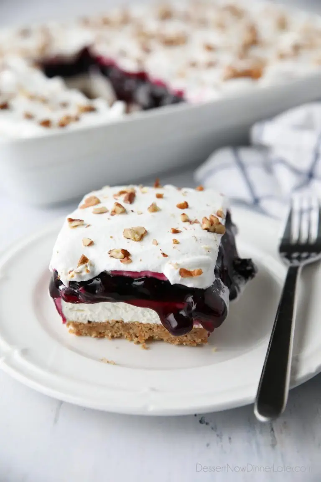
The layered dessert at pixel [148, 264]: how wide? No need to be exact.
7 centimetres

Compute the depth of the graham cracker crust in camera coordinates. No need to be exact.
38 centimetres

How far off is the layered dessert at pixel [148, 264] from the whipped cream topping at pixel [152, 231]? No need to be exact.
2 centimetres

